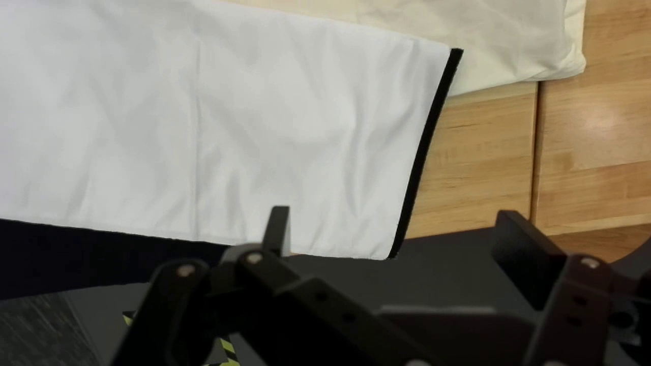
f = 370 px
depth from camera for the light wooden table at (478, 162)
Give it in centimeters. 46.3
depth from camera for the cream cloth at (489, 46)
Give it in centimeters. 40.2
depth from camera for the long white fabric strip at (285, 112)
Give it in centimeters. 43.3
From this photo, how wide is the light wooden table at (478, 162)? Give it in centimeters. 13.3
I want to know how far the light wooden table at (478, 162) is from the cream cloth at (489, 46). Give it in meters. 0.137
